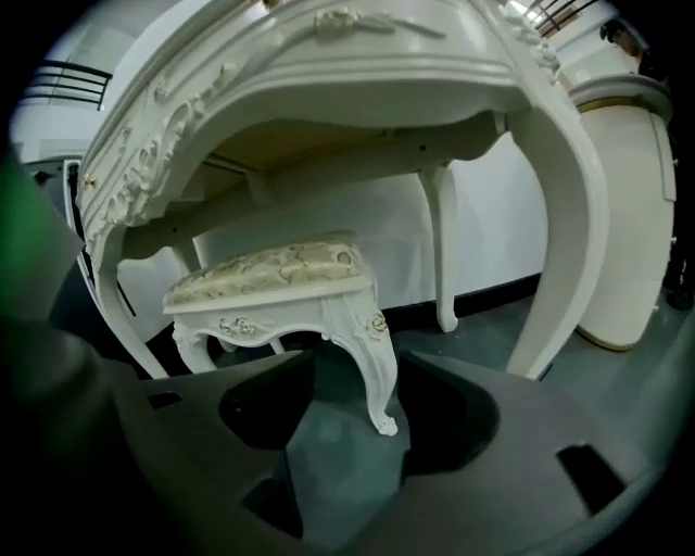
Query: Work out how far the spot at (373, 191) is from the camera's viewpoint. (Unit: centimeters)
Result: 46.6 cm.
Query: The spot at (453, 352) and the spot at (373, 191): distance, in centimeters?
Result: 58.0 cm.
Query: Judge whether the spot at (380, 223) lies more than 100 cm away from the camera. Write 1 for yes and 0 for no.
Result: 0
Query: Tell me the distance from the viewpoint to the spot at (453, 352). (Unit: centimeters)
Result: 46.3 cm.
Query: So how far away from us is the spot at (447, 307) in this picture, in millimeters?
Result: 517 mm.
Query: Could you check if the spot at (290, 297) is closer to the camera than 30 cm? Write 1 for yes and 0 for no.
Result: 1
